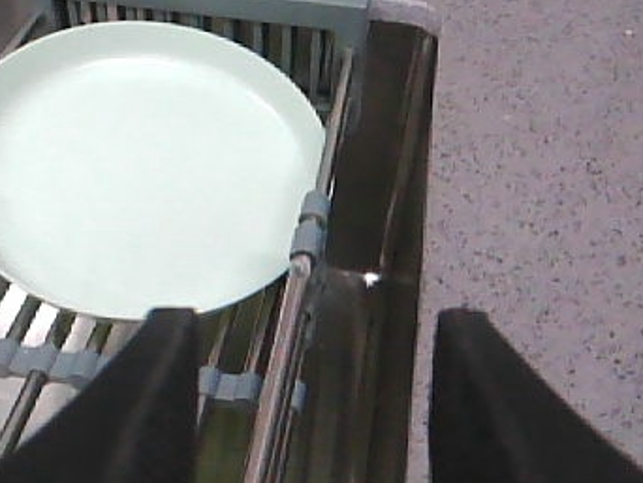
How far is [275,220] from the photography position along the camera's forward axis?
0.44 m

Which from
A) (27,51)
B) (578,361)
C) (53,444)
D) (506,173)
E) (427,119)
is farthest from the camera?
(27,51)

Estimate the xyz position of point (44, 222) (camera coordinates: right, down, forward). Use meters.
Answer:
(-0.127, -0.008, 0.426)

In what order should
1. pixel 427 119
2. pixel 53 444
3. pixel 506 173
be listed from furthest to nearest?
pixel 427 119 → pixel 506 173 → pixel 53 444

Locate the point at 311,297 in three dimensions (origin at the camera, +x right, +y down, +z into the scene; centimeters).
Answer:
(-0.3, 2.3, 36.8)

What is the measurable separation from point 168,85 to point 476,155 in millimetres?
189

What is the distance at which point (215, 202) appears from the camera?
44.8 cm

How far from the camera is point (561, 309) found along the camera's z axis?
0.33 metres

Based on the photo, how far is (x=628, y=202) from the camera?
377 mm

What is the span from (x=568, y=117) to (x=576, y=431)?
350 mm

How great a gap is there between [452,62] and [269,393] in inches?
8.09

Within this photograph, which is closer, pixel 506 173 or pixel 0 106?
pixel 506 173

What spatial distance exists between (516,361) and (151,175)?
37.3 cm

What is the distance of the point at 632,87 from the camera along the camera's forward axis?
43.9cm

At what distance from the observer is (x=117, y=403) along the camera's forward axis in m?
0.09

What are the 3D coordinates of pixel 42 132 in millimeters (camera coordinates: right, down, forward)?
(-140, -55, 463)

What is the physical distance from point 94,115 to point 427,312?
233 mm

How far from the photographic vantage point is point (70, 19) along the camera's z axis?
1.701 feet

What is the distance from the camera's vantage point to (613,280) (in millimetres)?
345

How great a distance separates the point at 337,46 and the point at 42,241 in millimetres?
192

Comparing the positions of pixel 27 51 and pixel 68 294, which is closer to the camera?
pixel 68 294

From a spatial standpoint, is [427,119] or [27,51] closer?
[427,119]

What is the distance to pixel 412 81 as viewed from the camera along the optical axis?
1.675ft
